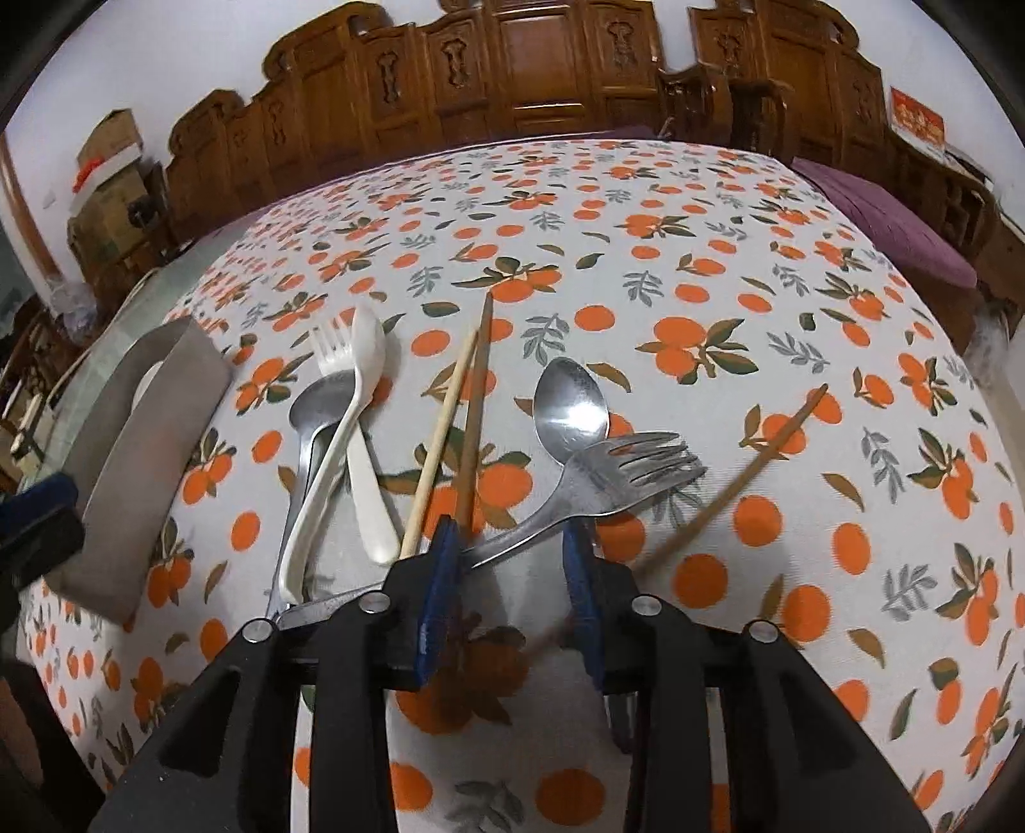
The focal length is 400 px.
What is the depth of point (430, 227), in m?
0.302
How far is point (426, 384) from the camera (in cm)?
18.7
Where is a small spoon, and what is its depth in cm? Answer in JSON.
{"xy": [571, 412], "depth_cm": 14.9}
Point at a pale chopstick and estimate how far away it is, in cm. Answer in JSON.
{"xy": [410, 542], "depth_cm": 13.7}
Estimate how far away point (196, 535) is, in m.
0.156
